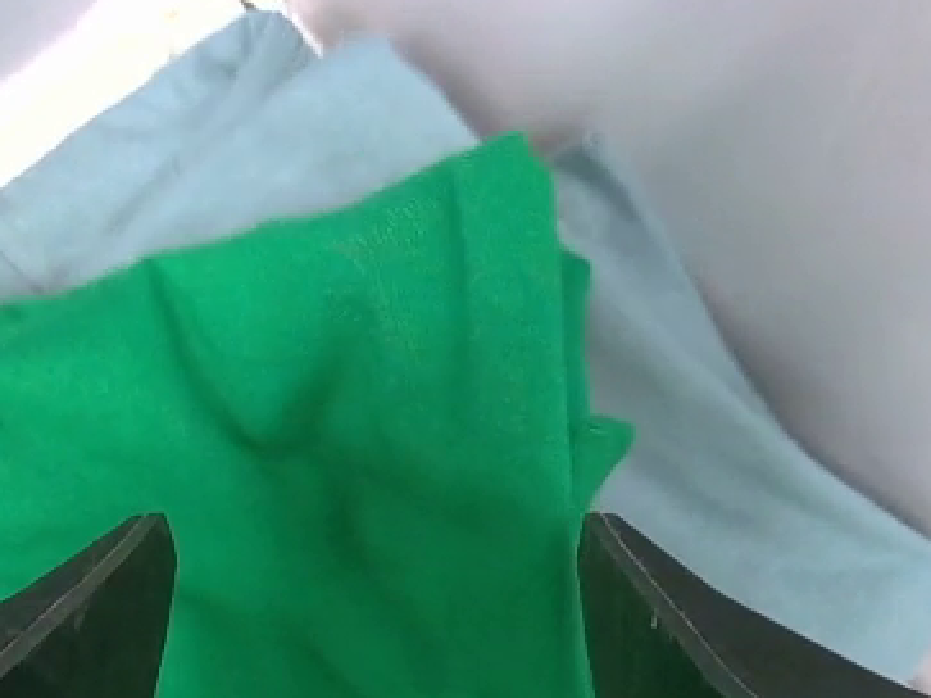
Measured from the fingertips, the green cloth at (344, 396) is 5 centimetres away.
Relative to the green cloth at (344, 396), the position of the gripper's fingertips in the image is lower.
